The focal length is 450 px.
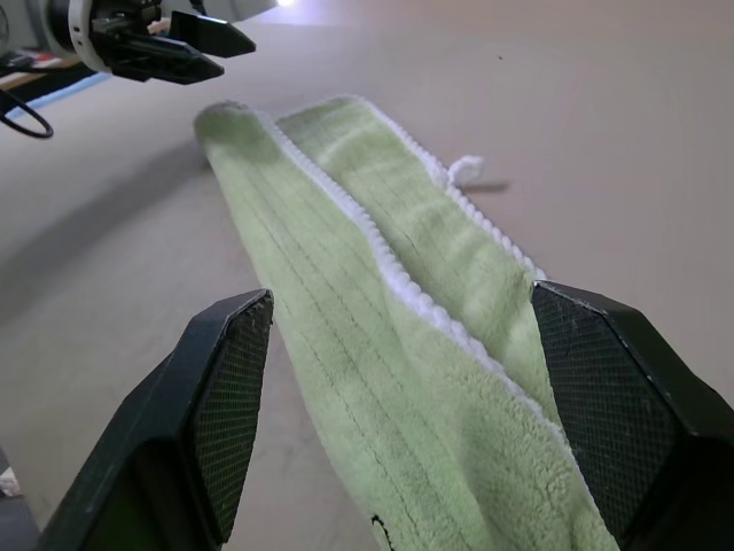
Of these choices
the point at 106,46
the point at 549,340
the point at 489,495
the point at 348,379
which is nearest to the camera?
the point at 549,340

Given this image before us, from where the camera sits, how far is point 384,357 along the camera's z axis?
0.197 metres

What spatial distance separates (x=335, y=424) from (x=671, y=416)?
0.140 metres

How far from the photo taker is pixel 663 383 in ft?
0.201

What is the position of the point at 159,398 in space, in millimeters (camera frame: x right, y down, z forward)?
(-27, 17, 61)

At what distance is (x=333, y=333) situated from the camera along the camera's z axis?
21.4 cm

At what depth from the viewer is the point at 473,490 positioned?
14.2 cm

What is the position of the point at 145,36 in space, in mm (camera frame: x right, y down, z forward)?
(-173, -190, 359)

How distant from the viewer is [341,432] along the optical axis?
0.178 meters

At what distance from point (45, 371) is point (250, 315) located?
23.7 cm

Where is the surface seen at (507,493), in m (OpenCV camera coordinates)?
(0.044, 0.065, 0.135)

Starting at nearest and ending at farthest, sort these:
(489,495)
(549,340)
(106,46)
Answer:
(549,340), (489,495), (106,46)

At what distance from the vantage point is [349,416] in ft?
0.594

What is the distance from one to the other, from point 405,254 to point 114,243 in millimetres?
222

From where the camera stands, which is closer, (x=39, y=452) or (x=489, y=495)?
(x=489, y=495)

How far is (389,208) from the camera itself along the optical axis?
289 mm

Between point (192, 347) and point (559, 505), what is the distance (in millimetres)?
112

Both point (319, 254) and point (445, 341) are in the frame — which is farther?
point (319, 254)

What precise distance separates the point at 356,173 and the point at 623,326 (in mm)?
273

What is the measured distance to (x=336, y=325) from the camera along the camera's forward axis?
217 millimetres

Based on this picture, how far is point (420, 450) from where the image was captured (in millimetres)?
160
